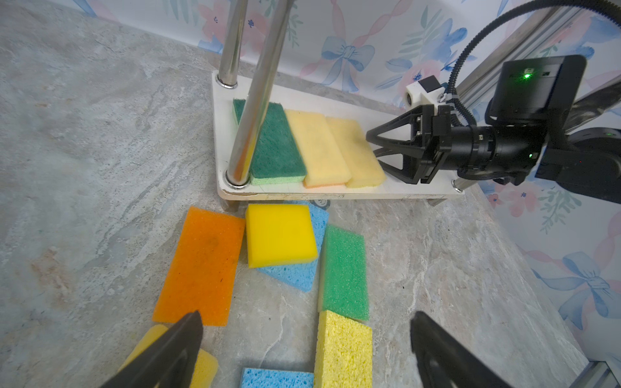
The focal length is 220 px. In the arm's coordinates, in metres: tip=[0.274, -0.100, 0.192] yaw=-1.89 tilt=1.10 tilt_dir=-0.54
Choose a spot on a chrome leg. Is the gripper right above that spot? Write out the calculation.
Chrome leg: pixel (259, 91)
Where the gripper would land: (236, 344)
Gap right in the image: about -0.036 m (as if seen from straight overhead; perspective puts the point's pixel right of the landing spot)
Gap up in the image: about 0.134 m
Image right, in the arm's axes = (cos(yaw), sin(yaw)) = (cos(-1.89), sin(-1.89)) = (-0.314, -0.949)
Image up, in the arm's axes = (-sin(yaw), cos(yaw)) = (0.949, -0.314)
Move = gap right * image right + gap up * image up = -0.036 * (-0.314, -0.949) + 0.134 * (0.949, -0.314) = (0.138, -0.008) m
New position = tip + move = (0.274, -0.100) + (0.138, -0.008) = (0.412, -0.108) m
Distance to move = sqrt(0.138^2 + (-0.008)^2) = 0.138 m
Lined up (within 0.02 m)? 0.138 >= 0.02, so no
